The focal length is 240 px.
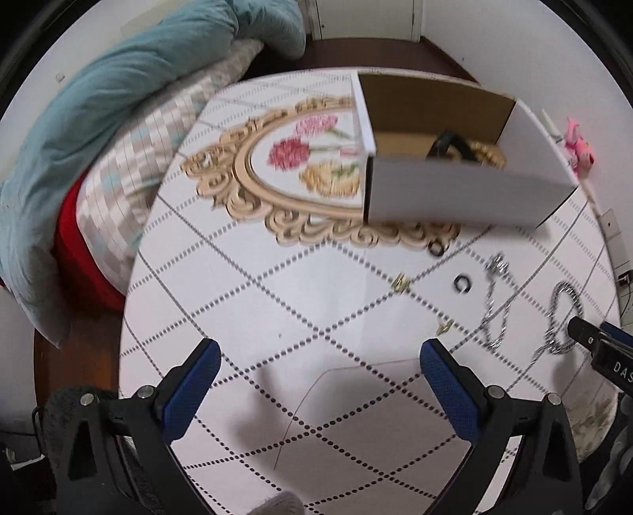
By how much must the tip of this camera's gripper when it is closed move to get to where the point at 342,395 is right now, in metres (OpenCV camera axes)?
(0.015, 0.046, 0.010)

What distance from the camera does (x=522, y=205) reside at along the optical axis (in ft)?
0.440

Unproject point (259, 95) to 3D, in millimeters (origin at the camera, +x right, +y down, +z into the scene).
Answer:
(-85, -249, 275)

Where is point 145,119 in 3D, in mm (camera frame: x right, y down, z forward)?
(-278, -240, 258)

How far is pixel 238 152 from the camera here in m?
0.229

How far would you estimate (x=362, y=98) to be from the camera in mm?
136

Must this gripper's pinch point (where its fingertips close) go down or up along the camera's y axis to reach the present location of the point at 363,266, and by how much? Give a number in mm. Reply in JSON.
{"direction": "up", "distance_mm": 37}

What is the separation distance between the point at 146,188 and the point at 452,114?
37.0 cm

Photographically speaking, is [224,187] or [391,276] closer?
[391,276]

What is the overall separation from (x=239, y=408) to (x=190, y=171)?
241 mm

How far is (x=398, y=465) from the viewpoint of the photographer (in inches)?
4.60

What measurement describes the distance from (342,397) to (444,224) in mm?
149

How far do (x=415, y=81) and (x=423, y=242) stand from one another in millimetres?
148

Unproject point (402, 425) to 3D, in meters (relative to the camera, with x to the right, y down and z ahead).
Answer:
(0.054, 0.102, 0.128)

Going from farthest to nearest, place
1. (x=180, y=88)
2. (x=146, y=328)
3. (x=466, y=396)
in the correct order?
(x=180, y=88) → (x=146, y=328) → (x=466, y=396)

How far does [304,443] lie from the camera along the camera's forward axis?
0.131 metres

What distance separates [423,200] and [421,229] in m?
0.032

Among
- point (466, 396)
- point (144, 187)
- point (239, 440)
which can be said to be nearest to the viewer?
point (466, 396)

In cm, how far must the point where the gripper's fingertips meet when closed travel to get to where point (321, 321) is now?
2.9

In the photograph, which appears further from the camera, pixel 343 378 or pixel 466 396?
pixel 343 378

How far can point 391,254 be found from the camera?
0.170m

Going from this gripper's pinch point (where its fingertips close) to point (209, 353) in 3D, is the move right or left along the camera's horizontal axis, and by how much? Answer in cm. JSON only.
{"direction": "left", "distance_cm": 4.8}

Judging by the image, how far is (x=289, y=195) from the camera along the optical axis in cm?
19.9

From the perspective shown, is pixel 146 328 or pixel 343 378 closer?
pixel 343 378

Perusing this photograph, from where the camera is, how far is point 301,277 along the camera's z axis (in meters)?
0.172

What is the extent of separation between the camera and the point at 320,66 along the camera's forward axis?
3.620 feet

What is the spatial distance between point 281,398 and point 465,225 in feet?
0.628
